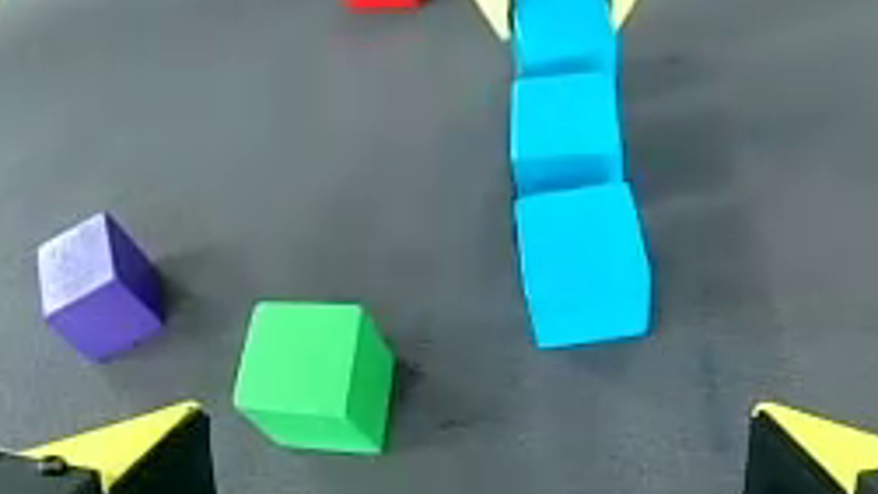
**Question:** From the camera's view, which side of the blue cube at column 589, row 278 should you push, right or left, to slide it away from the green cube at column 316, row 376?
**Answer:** Left.

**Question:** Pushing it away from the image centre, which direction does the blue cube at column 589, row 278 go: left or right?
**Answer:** Right.

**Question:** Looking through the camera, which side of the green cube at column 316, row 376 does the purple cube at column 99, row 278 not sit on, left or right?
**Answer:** Right.

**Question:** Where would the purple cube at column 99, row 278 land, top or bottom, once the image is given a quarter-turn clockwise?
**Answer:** Top.

